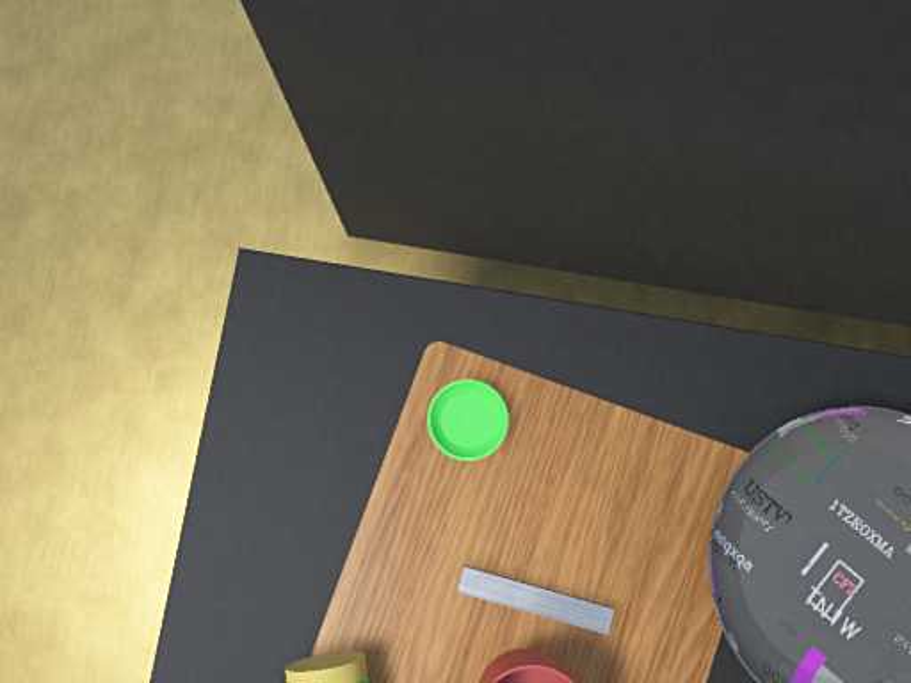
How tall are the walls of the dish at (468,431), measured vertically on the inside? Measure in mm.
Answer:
10
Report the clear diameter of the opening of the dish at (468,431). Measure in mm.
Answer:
61
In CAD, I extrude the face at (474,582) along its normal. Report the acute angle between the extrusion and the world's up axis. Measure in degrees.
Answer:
1
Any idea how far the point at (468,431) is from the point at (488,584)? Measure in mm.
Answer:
124
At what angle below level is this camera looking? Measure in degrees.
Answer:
82
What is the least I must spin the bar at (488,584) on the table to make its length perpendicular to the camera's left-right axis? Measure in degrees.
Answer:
76
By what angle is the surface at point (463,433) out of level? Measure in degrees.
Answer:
0
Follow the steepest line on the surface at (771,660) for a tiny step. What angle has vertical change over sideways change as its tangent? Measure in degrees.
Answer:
34
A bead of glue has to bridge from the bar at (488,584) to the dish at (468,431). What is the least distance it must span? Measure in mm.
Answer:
85
